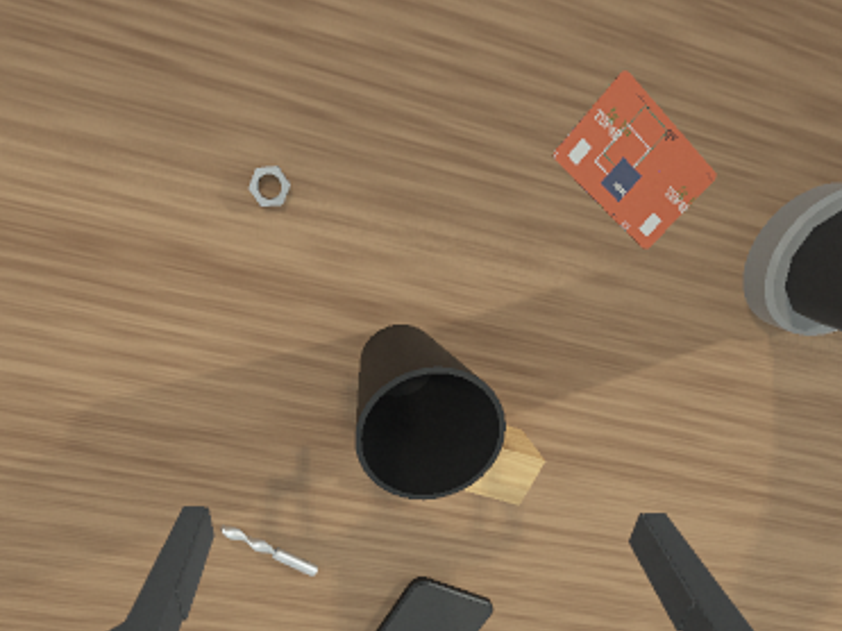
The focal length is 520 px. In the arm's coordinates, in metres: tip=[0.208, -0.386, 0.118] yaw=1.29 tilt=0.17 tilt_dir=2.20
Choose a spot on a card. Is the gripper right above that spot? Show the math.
Card: at (634, 162)
Going straight down, the gripper lands at: (353, 298)
Offset right in the image ≈ 0.158 m
Offset up in the image ≈ 0.075 m
Image right, in the arm's axes = (cos(yaw), sin(yaw)) = (cos(1.29), sin(1.29)) = (0.277, 0.961)
Image up, in the arm's axes = (-sin(yaw), cos(yaw)) = (-0.961, 0.277)
Move = offset right × image right + offset up × image up = 0.158 × (0.277, 0.961) + 0.075 × (-0.961, 0.277) = (-0.028, 0.173) m
Target = tip + move = (0.208, -0.386) + (-0.028, 0.173) = (0.180, -0.213) m
Length of the move = √((-0.028)² + 0.173²) = 0.175 m
Lined up (within 0.02 m)? 0.175 ≥ 0.02, so no
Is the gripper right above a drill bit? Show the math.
Drill bit: at (266, 548)
Going straight down, the gripper lands at: (353, 298)
Offset right in the image ≈ -0.065 m
Offset up in the image ≈ -0.182 m
Image right, in the arm's axes = (cos(yaw), sin(yaw)) = (cos(1.29), sin(1.29)) = (0.277, 0.961)
Image up, in the arm's axes = (-sin(yaw), cos(yaw)) = (-0.961, 0.277)
Move = offset right × image right + offset up × image up = -0.065 × (0.277, 0.961) + (-0.182) × (-0.961, 0.277) = (0.157, -0.113) m
Target = tip + move = (0.208, -0.386) + (0.157, -0.113) = (0.365, -0.499) m
Length of the move = √(0.157² + (-0.113)²) = 0.193 m
Lined up (within 0.02 m)? 0.193 ≥ 0.02, so no
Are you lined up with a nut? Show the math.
Nut: at (259, 196)
Going straight down, the gripper lands at: (353, 298)
Offset right in the image ≈ -0.051 m
Offset up in the image ≈ 0.060 m
Image right, in the arm's axes = (cos(yaw), sin(yaw)) = (cos(1.29), sin(1.29)) = (0.277, 0.961)
Image up, in the arm's axes = (-sin(yaw), cos(yaw)) = (-0.961, 0.277)
Move = offset right × image right + offset up × image up = -0.051 × (0.277, 0.961) + 0.060 × (-0.961, 0.277) = (-0.072, -0.032) m
Target = tip + move = (0.208, -0.386) + (-0.072, -0.032) = (0.136, -0.418) m
Length of the move = √((-0.072)² + (-0.032)²) = 0.079 m
Lined up (within 0.02 m)? 0.079 ≥ 0.02, so no
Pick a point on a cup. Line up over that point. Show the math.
Cup: at (423, 416)
Going straight down, the gripper lands at: (353, 298)
Offset right in the image ≈ 0.039 m
Offset up in the image ≈ -0.066 m
Image right, in the arm's axes = (cos(yaw), sin(yaw)) = (cos(1.29), sin(1.29)) = (0.277, 0.961)
Image up, in the arm's axes = (-sin(yaw), cos(yaw)) = (-0.961, 0.277)
Move = offset right × image right + offset up × image up = 0.039 × (0.277, 0.961) + (-0.066) × (-0.961, 0.277) = (0.074, 0.019) m
Target = tip + move = (0.208, -0.386) + (0.074, 0.019) = (0.282, -0.367) m
Length of the move = √(0.074² + 0.019²) = 0.076 m
Lined up already (within 0.02 m)? 0.076 ≥ 0.02, so no
